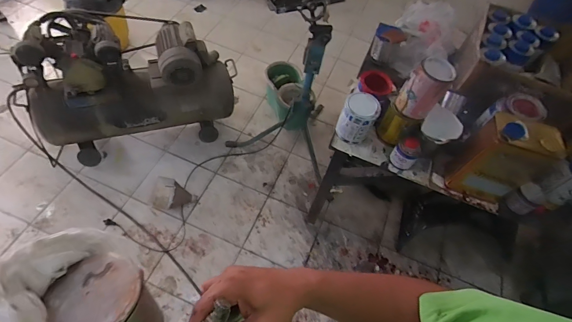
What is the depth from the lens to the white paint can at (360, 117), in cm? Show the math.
Edge pixels: (368, 93), (348, 142)
True size across the line of sight ~ 16.3 cm
Size in the image = sqrt((368 - 348)**2 + (142 - 93)**2) = 53 px
Focal length ~ 330 px
Depth = focal length * true size / size in the image = 330 * 16.3 / 53 = 101.5 cm
